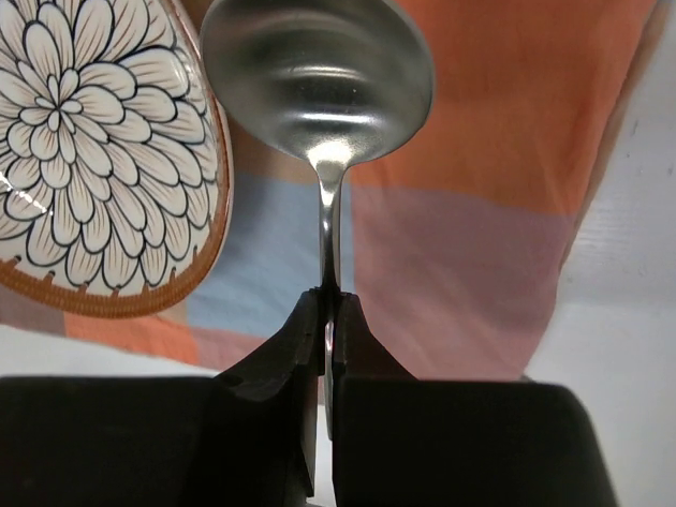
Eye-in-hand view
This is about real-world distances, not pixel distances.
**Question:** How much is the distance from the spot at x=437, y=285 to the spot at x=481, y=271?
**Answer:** Straight-line distance, the spot at x=437, y=285 to the spot at x=481, y=271: 0.022 m.

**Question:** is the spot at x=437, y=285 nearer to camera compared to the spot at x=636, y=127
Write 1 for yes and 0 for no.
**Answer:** 0

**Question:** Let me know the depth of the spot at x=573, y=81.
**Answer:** Measured from the camera, the spot at x=573, y=81 is 0.136 m away.

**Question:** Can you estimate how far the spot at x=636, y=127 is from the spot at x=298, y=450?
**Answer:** The real-world distance between the spot at x=298, y=450 and the spot at x=636, y=127 is approximately 0.161 m.

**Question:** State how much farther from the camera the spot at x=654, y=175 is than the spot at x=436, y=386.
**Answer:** How much farther the spot at x=654, y=175 is than the spot at x=436, y=386 from the camera: 0.122 m.

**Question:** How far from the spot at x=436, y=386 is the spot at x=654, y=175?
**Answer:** A straight line from the spot at x=654, y=175 to the spot at x=436, y=386 would be 0.171 m long.

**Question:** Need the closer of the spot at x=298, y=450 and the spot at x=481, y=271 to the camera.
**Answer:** Measured from the camera, the closer of the spot at x=298, y=450 and the spot at x=481, y=271 is the spot at x=298, y=450.

